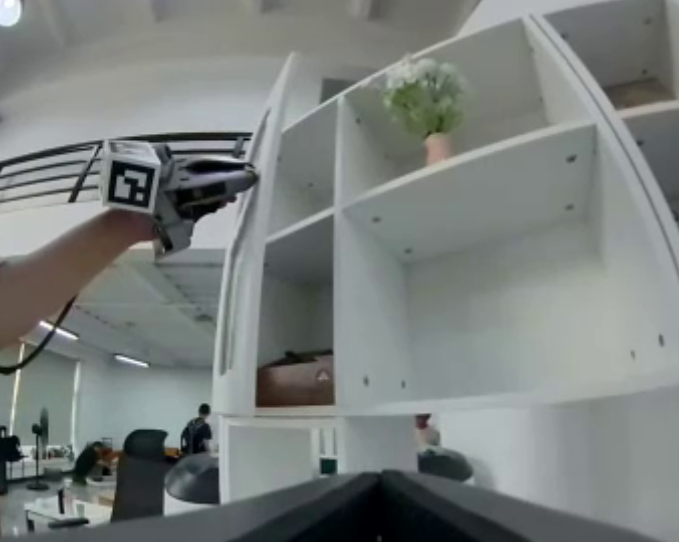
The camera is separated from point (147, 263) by 2.601 metres.
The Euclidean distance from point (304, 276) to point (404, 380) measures 0.347 metres.
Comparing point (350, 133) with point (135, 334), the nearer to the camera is point (350, 133).
